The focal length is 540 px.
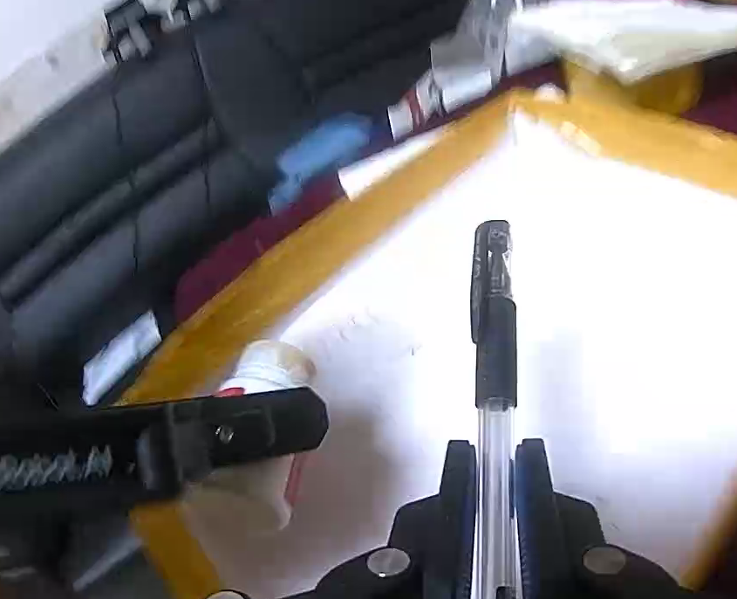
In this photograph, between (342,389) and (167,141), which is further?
(167,141)

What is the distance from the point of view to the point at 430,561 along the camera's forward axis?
0.271 feet

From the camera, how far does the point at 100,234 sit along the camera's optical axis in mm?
1042

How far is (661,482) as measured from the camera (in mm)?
166

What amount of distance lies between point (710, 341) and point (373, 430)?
6.07 inches

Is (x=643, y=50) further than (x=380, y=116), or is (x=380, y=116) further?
(x=380, y=116)

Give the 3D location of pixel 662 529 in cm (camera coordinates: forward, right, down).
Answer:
(15.4, 9.9, 8.1)

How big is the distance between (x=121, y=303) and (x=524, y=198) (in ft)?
3.218

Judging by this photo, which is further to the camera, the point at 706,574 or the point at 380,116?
the point at 380,116

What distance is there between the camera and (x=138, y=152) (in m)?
1.032

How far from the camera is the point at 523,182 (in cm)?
31.9

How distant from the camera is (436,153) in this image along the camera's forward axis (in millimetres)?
316

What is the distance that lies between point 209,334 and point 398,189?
0.441 feet

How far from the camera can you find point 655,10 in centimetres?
38.8

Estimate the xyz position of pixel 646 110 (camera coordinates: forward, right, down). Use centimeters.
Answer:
(33.3, 19.4, -14.1)

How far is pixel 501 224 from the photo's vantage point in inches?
6.56

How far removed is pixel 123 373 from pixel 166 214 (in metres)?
0.330

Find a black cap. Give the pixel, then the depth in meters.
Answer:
[494, 356], 0.137 meters

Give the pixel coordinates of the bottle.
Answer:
[263, 374]
